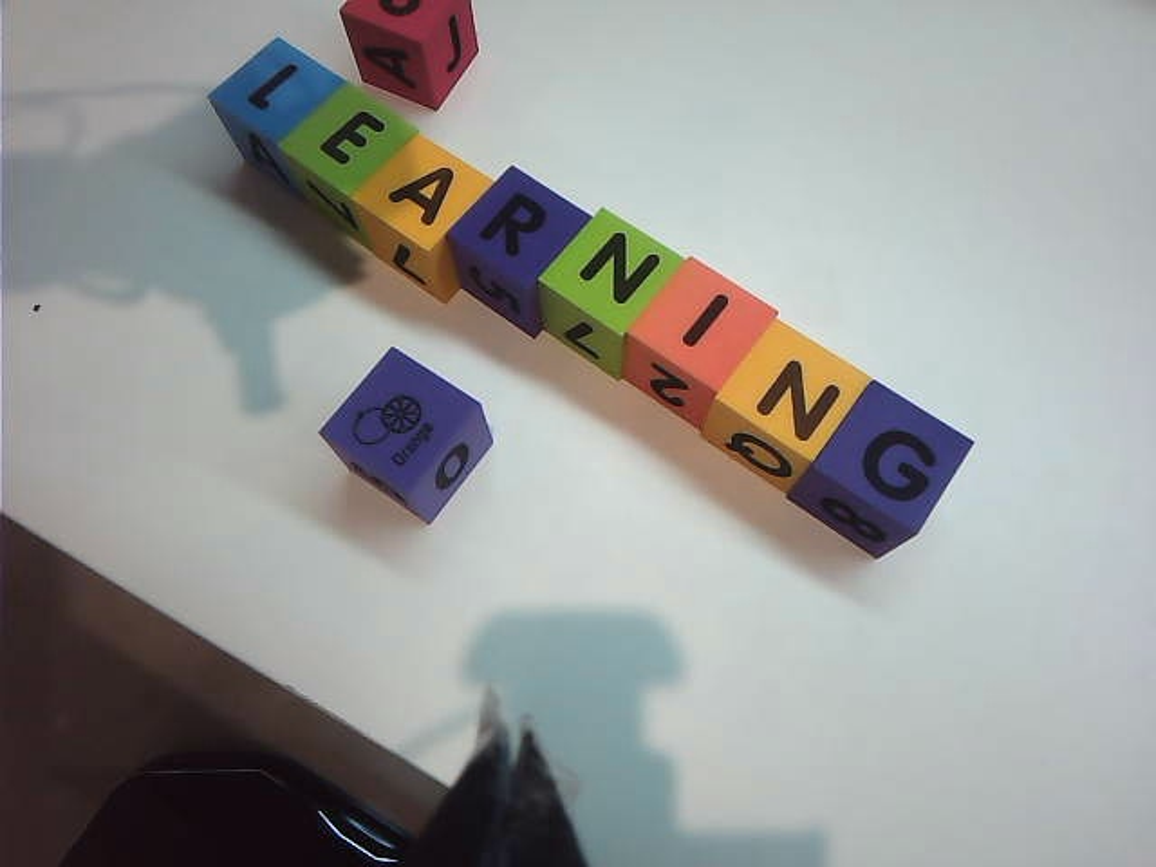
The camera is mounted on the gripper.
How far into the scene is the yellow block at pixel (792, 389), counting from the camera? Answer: 37.1 centimetres
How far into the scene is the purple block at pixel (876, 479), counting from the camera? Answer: 35.6 centimetres
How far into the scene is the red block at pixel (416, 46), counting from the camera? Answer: 44.0 centimetres
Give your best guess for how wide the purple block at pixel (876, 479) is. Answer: 5.1 centimetres
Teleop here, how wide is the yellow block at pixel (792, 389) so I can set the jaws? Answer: 5.1 centimetres
